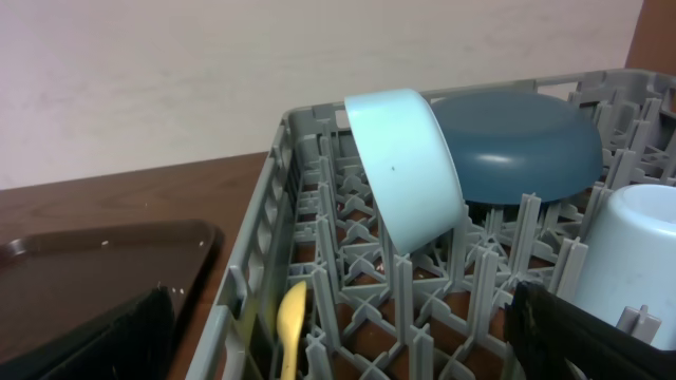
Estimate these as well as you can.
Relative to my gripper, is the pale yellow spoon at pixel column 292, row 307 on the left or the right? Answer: left
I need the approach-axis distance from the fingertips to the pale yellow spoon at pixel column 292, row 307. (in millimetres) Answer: That'd be 125 mm.
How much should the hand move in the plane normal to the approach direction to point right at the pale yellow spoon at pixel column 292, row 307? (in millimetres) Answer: Shift 33 mm left and 117 mm down.
